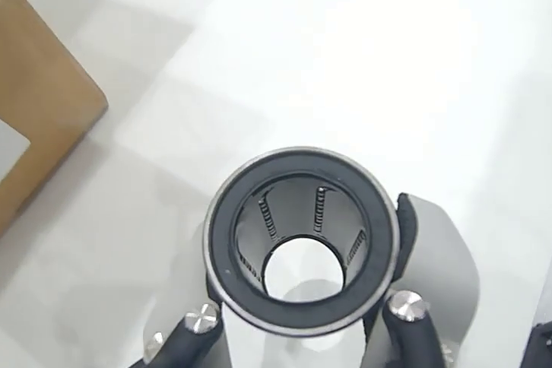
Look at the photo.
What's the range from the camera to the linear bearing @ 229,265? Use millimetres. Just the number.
95
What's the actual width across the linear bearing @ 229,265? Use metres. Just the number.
0.051
